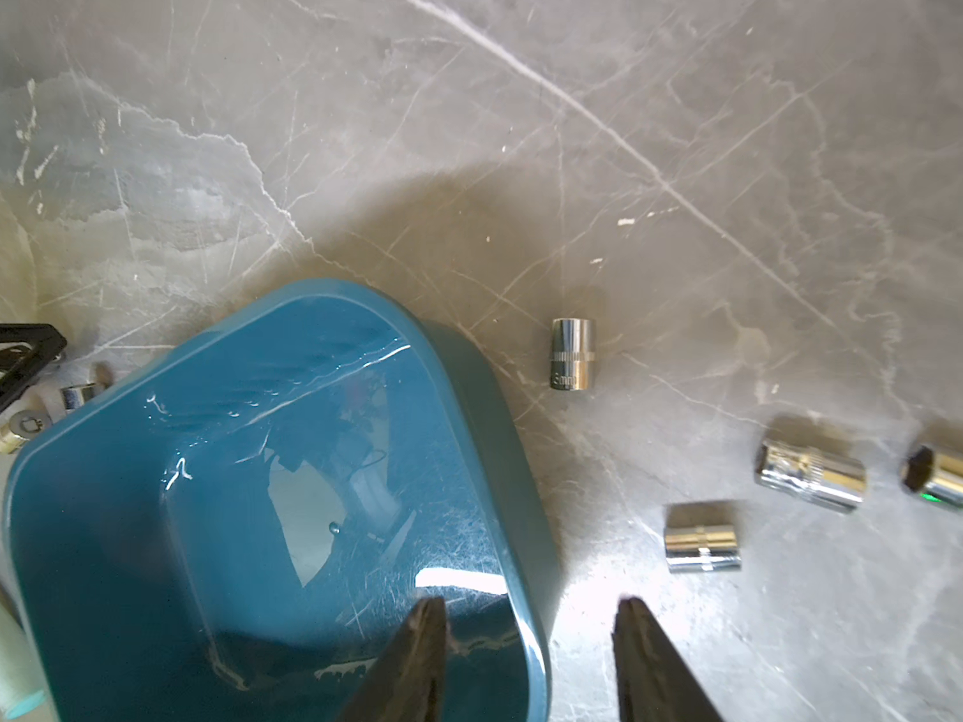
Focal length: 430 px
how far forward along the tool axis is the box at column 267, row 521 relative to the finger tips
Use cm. 11.1 cm forward.
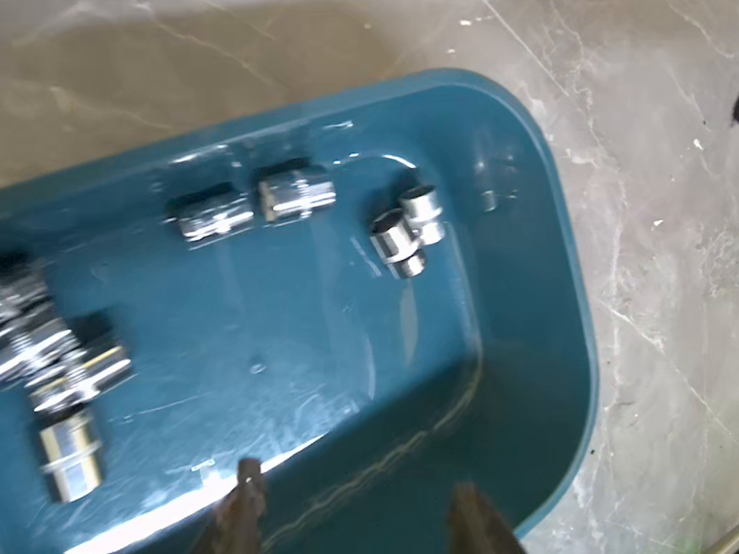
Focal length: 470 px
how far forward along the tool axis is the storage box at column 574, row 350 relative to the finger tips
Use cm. 9.2 cm forward.
